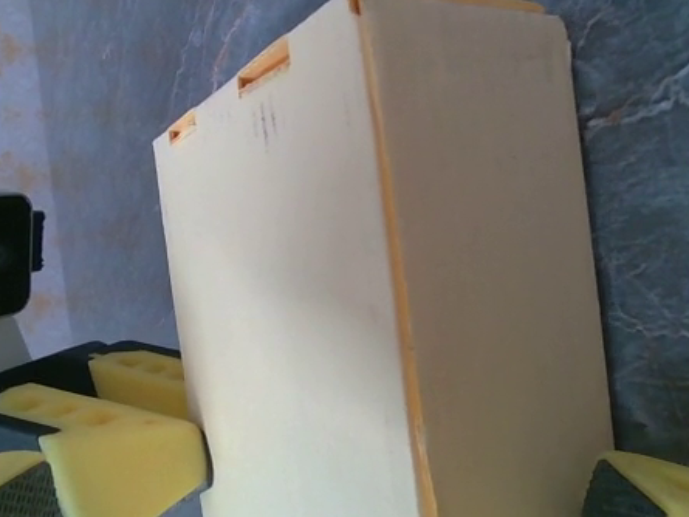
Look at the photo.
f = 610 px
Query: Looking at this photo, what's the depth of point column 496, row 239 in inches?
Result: ~3.5 inches
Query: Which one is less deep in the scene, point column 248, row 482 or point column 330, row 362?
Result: Point column 330, row 362
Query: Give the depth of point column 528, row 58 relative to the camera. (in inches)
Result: ~3.7 inches
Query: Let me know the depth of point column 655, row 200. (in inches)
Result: ~3.7 inches
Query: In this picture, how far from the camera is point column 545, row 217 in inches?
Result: ~3.7 inches
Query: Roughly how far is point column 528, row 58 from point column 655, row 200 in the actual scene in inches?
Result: ~1.1 inches
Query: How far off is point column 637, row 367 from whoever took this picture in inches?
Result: ~3.9 inches
